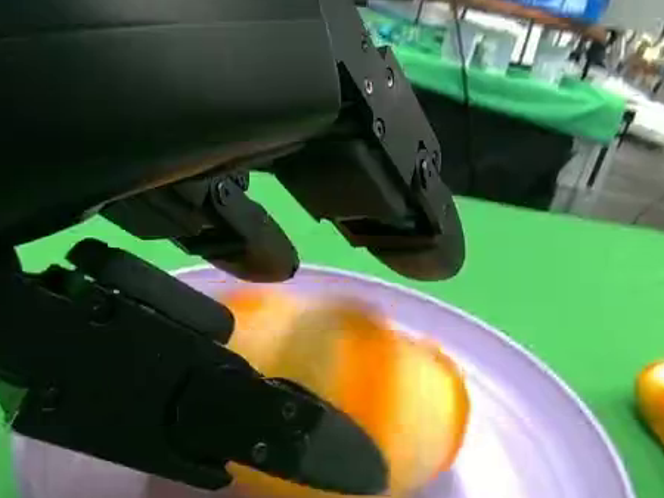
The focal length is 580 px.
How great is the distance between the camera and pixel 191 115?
69mm

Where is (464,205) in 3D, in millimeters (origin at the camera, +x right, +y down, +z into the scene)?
(120, -39, 527)

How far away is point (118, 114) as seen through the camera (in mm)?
63

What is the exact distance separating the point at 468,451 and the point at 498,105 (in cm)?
72.9

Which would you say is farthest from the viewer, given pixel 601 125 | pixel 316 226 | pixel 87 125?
pixel 601 125

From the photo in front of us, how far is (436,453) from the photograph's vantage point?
6.29 inches

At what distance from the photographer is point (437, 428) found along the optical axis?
16.0 centimetres

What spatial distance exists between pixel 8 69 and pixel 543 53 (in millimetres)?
971

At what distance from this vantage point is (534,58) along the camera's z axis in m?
0.921

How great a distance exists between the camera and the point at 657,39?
109.1 centimetres

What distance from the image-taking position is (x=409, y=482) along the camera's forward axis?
15.4 cm

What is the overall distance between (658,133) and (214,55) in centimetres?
103.6

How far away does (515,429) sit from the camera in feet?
0.726

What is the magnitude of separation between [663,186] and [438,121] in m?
2.321

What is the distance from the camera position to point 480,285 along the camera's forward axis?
0.371m

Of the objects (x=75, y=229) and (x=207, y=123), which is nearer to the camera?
(x=207, y=123)

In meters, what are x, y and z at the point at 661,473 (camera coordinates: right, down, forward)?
(0.135, 0.092, 0.226)

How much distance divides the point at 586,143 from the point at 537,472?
0.800 metres

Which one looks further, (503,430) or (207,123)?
(503,430)

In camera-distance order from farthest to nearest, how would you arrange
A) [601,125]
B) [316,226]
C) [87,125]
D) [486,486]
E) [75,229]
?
[601,125] > [316,226] > [75,229] > [486,486] > [87,125]

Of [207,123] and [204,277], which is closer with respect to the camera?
[207,123]

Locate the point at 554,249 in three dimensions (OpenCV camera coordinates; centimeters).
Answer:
(18.0, 0.1, 46.7)

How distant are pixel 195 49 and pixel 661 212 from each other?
307.0 cm
